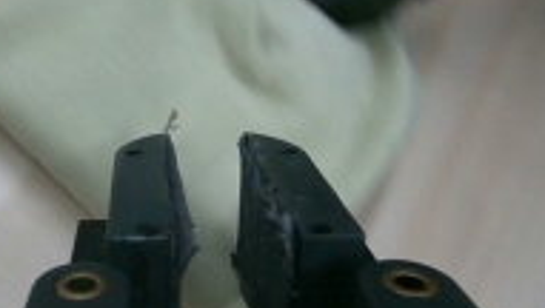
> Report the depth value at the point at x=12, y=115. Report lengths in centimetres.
Approx. 11.1 cm
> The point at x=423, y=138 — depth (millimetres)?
Approx. 173 mm
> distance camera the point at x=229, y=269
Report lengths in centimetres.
Approx. 11.3 cm
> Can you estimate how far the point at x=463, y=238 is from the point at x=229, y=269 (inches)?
Approx. 2.8 in
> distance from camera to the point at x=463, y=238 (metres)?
Approx. 0.161 m
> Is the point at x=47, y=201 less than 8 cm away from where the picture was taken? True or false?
False
